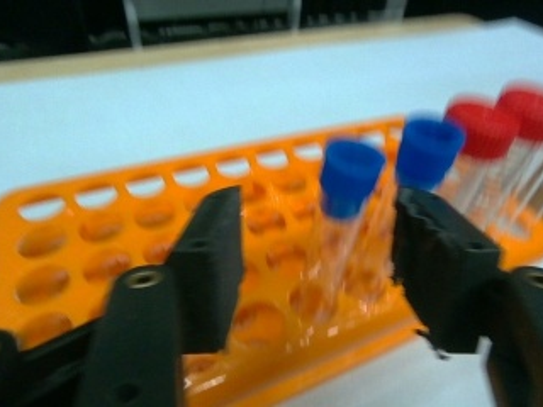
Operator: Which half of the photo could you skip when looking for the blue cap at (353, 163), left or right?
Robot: left
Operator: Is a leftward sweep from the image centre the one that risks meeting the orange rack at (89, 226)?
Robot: yes
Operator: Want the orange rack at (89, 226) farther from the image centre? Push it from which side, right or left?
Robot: right
